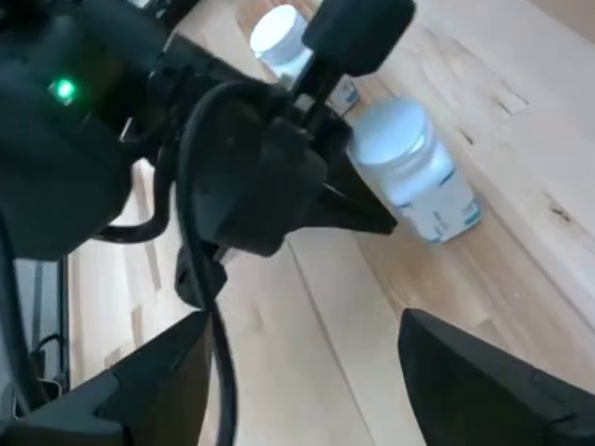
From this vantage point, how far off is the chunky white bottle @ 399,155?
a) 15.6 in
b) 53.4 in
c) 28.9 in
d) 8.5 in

d

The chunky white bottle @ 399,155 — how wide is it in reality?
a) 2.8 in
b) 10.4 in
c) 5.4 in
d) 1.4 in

d

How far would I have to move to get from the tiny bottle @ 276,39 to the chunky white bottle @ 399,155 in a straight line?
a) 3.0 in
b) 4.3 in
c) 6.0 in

c

